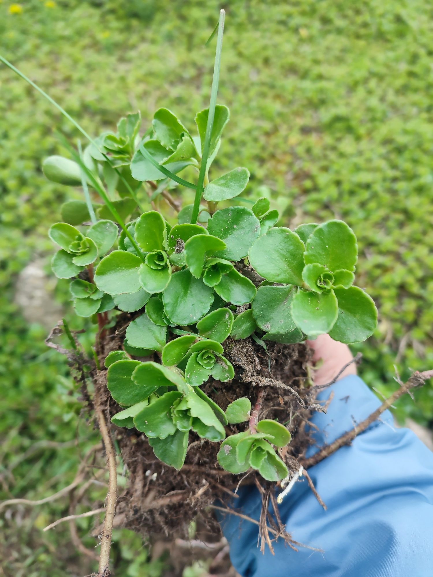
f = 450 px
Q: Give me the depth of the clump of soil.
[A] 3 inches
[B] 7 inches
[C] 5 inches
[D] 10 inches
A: [D]
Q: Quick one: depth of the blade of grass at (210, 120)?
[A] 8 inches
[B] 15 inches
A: [A]
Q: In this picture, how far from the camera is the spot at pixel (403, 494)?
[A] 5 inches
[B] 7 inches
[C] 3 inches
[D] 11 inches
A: [D]
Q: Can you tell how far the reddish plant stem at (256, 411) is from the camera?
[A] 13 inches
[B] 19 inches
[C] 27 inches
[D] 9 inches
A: [D]
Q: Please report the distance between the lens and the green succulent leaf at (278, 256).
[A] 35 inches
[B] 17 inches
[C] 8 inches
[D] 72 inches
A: [C]
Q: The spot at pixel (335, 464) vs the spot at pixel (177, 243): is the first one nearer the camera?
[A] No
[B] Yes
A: [A]
